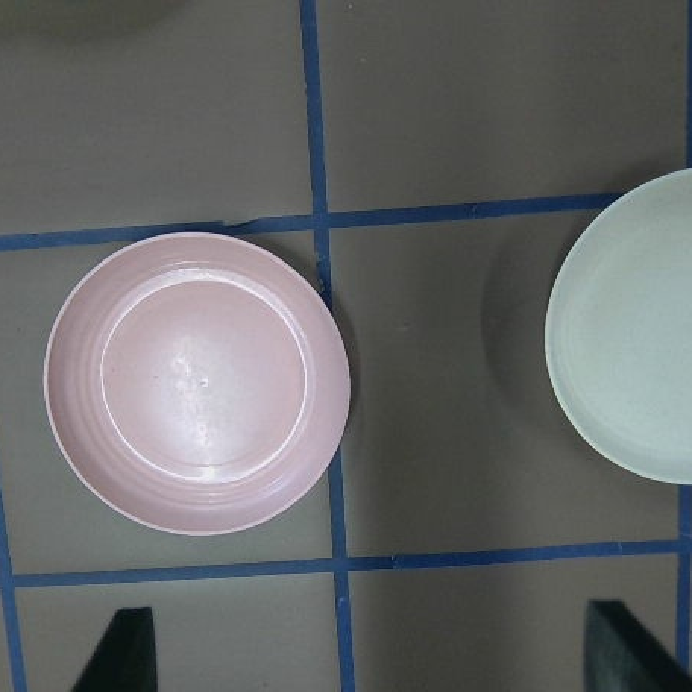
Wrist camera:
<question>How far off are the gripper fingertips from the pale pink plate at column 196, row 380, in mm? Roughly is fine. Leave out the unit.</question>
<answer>343</answer>
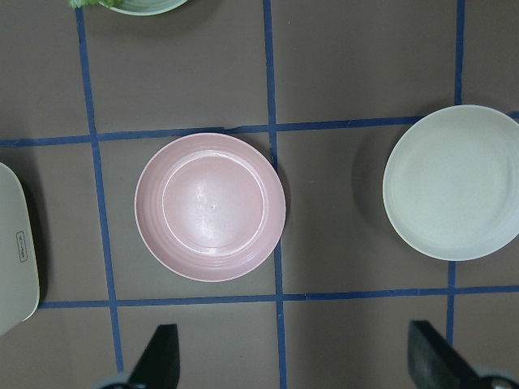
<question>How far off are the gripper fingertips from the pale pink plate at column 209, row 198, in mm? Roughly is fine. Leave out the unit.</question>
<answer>375</answer>
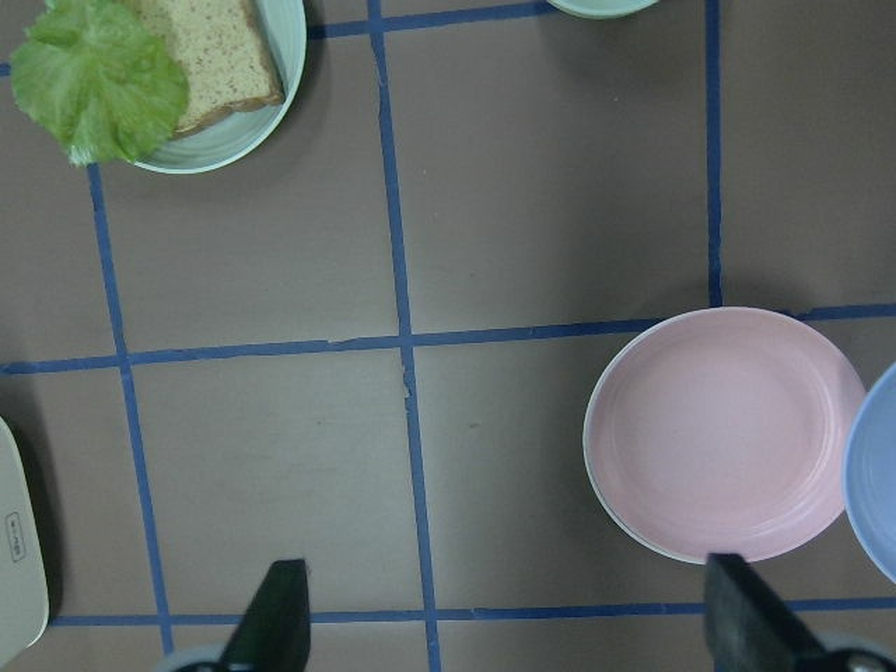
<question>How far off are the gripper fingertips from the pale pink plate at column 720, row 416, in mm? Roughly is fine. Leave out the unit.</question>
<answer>398</answer>
